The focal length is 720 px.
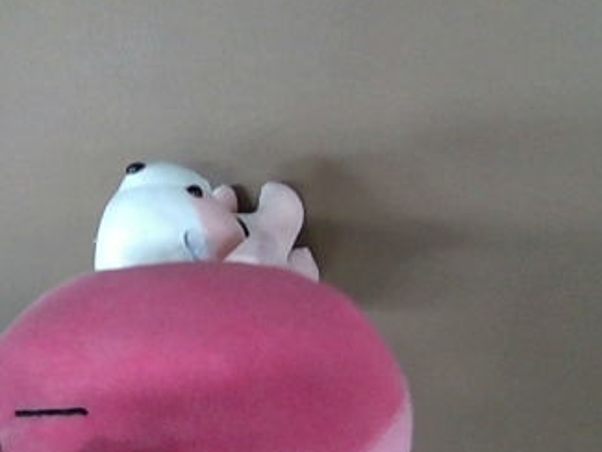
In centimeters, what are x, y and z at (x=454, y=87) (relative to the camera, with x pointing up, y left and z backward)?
(9.1, -10.1, -50.5)

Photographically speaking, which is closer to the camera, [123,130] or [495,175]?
[495,175]

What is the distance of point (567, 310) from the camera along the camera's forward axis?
0.507 metres

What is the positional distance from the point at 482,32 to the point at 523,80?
41 millimetres

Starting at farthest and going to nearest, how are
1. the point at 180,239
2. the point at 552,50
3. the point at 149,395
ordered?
the point at 552,50 → the point at 180,239 → the point at 149,395

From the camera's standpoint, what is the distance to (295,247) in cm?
57.9

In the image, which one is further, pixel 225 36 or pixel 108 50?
pixel 108 50

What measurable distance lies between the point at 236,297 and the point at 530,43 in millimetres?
345

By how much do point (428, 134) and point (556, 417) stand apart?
221 mm

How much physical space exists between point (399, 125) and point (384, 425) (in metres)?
0.348

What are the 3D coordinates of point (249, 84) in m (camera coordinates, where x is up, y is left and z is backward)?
(0.109, 0.042, -0.567)

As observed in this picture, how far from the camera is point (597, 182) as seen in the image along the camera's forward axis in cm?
48.2

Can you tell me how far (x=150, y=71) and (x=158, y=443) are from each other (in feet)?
1.511

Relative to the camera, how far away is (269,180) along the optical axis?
578mm

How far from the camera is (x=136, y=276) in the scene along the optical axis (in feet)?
0.743

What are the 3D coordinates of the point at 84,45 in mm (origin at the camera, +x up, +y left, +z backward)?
(158, 191, -624)

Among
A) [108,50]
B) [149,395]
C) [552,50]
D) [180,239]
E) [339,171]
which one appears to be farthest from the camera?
[108,50]

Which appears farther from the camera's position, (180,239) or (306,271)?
(306,271)

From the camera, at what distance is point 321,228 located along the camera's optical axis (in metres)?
0.568

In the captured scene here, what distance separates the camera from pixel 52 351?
0.201 meters

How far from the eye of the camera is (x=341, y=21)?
527 millimetres

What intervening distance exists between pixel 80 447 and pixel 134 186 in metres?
0.302

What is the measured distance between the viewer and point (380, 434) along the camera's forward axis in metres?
0.205
